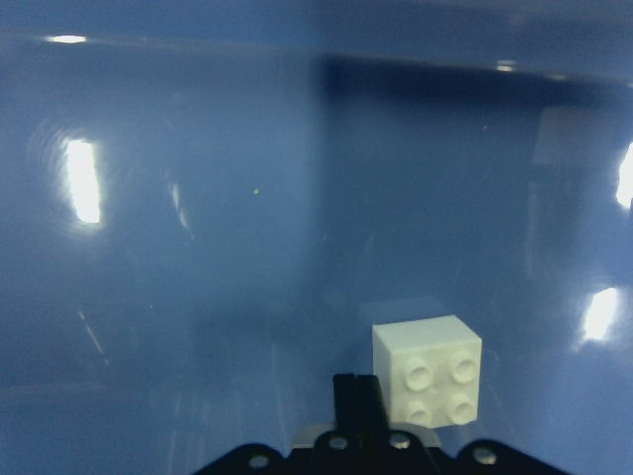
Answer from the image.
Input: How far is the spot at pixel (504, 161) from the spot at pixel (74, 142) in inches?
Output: 5.4 inches
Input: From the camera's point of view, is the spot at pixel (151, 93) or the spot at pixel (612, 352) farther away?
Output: The spot at pixel (612, 352)
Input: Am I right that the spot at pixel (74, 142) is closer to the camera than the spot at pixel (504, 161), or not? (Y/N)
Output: Y
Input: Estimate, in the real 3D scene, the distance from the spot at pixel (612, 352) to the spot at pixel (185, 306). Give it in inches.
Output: 6.9 inches
